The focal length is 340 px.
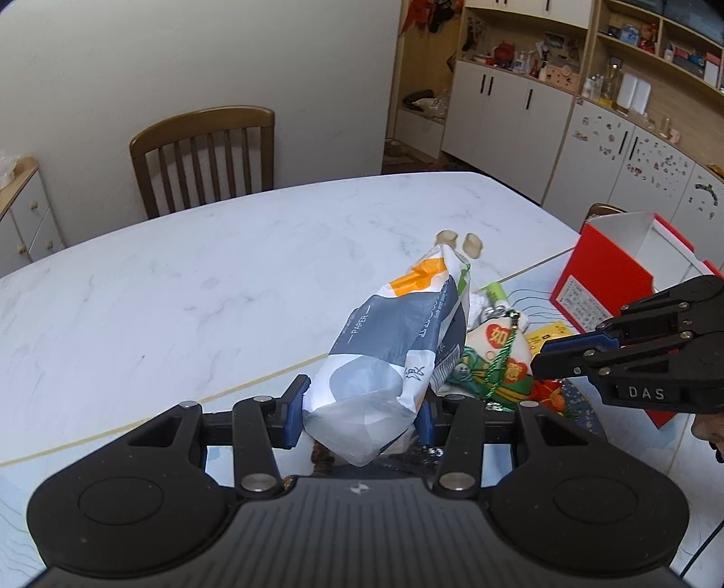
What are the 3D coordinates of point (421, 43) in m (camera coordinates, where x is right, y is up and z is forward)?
(0.551, 2.248, 2.281)

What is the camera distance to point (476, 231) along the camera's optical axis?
0.44 metres

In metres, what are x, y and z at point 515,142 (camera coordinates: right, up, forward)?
(1.042, 1.059, 1.900)

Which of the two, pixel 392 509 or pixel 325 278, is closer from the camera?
pixel 392 509

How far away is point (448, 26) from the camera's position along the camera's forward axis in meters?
2.08

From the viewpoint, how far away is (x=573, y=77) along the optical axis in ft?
4.75

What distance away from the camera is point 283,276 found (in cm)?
33.2

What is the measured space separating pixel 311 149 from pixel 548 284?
101.8cm

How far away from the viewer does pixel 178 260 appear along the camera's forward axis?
0.34m

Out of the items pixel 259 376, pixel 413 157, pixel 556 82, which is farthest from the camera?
pixel 413 157

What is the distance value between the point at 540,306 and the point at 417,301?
0.27m

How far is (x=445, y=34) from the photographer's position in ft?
7.01

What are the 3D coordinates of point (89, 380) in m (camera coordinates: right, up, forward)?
(-0.228, -0.067, 0.215)

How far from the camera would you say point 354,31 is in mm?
892

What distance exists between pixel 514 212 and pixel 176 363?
1.696 ft

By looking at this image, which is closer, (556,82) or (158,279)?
(158,279)

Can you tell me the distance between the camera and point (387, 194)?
0.49 metres

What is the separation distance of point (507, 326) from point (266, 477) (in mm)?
224

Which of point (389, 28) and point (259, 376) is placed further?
point (389, 28)

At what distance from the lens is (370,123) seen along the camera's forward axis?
119.2 cm

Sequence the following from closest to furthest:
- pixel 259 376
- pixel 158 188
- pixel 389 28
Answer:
1. pixel 259 376
2. pixel 158 188
3. pixel 389 28

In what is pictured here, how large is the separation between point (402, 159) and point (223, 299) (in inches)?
106.14

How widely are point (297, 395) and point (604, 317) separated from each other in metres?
0.33
